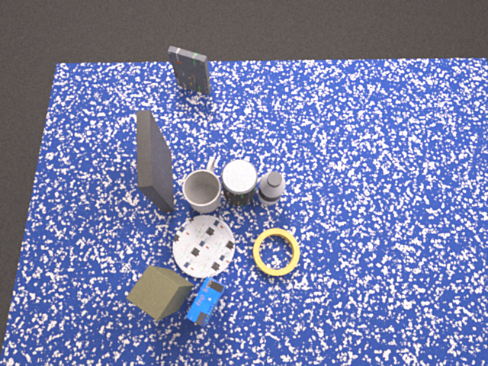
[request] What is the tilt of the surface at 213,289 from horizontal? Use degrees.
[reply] 0 deg.
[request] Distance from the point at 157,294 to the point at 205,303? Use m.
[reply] 0.099 m.
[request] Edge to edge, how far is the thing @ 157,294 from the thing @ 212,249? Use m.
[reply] 0.012 m.
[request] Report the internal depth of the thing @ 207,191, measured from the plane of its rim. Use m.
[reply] 0.076 m.
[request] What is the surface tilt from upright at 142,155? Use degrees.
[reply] 90 deg.
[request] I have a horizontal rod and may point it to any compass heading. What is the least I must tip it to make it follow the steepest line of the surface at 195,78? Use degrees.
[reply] 90 deg.
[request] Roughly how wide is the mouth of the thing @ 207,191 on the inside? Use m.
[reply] 0.073 m.
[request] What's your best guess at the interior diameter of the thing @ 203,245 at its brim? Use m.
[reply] 0.125 m.
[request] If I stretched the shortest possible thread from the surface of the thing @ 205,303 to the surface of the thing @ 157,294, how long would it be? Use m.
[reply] 0.024 m.
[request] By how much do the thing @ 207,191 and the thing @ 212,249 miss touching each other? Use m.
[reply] 0.007 m.
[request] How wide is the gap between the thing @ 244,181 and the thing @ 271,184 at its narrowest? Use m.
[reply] 0.007 m.
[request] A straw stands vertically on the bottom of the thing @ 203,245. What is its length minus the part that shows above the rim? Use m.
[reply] 0.008 m.
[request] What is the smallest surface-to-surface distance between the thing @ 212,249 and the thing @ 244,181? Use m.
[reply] 0.043 m.
